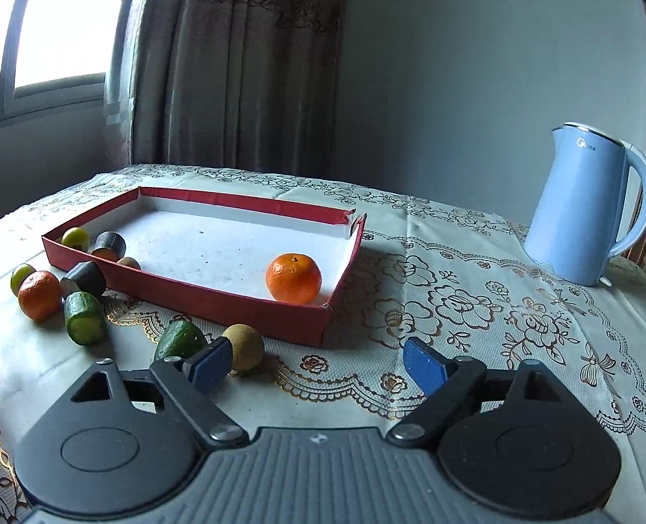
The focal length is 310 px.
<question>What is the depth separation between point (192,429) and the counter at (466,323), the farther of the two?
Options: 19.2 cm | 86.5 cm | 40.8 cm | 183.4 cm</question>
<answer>19.2 cm</answer>
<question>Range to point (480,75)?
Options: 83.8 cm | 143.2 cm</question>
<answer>83.8 cm</answer>
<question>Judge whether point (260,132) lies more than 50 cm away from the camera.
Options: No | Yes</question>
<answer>Yes</answer>
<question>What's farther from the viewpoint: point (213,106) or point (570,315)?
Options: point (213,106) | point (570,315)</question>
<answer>point (213,106)</answer>
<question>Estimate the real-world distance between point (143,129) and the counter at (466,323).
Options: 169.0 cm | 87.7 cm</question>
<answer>87.7 cm</answer>
